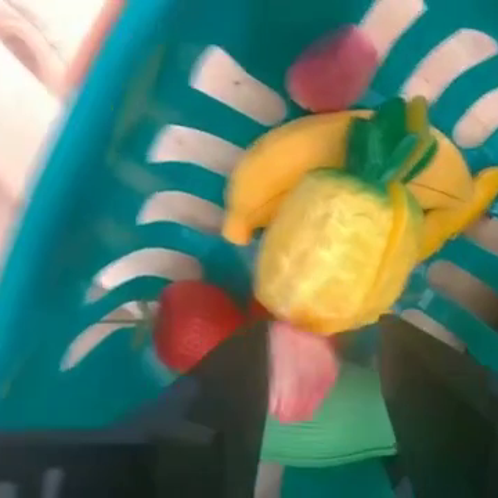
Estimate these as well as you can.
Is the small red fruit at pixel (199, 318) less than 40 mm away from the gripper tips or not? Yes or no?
no
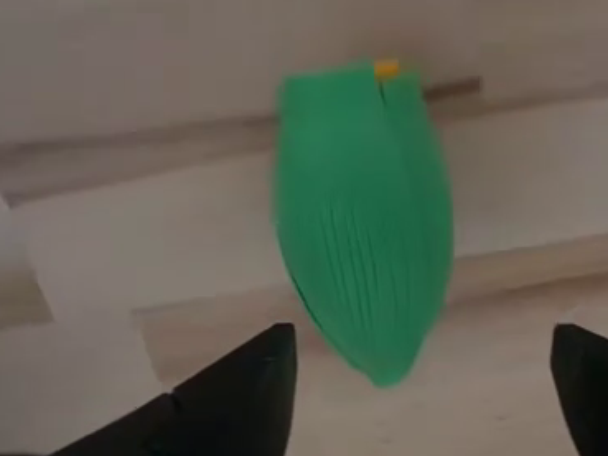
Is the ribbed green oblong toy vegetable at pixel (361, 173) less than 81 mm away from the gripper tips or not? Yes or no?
yes
